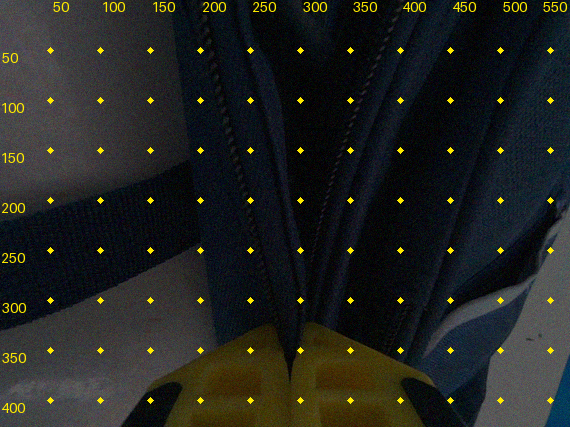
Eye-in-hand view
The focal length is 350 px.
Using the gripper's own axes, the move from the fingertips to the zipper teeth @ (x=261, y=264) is 0.7 centimetres left, 2.8 centimetres up and 0.4 centimetres back.
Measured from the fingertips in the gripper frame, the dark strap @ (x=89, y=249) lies 4.7 centimetres left, 3.0 centimetres up and 0.1 centimetres back.
